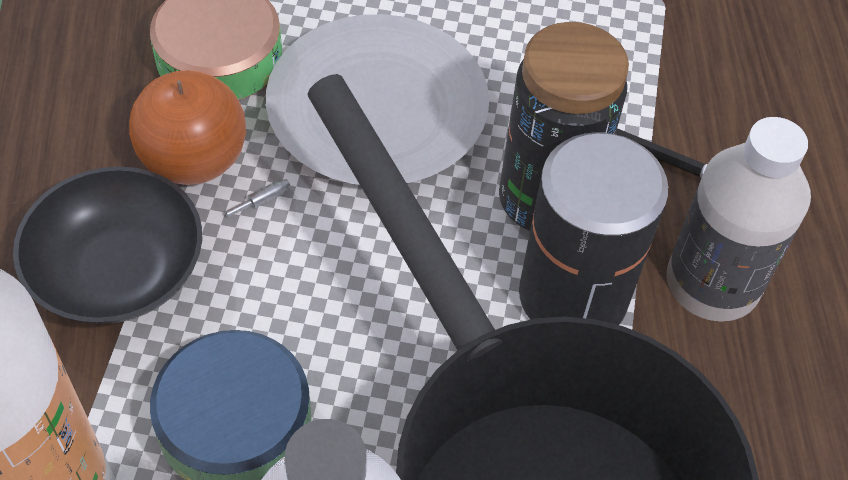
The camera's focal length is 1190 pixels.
What is the depth value of the can @ (228, 406)?
(A) 25 inches (B) 13 inches
Answer: A
How far is the bowl @ (108, 245) from where the picture was taken?
(A) 41 inches (B) 28 inches (C) 14 inches (D) 20 inches
Answer: B
How much distance separates the camera from the bottle @ (741, 222)?
(A) 25 inches (B) 16 inches
Answer: A
Need depth of the jar @ (559, 104) from the camera.
(A) 25 inches (B) 15 inches
Answer: A
If I'm looking through this camera, how far away is the spot at pixel (19, 227)?
(A) 28 inches (B) 52 inches
Answer: A
How far is the spot at pixel (569, 156) located from the bowl @ (108, 245)?
(A) 11 inches (B) 8 inches (C) 4 inches (D) 6 inches
Answer: A
please estimate depth for the spot at pixel (667, 294)
(A) 11 inches (B) 18 inches (C) 29 inches (D) 7 inches
Answer: C
i need the depth for the spot at pixel (360, 382)
(A) 44 inches (B) 27 inches (C) 10 inches (D) 16 inches
Answer: B
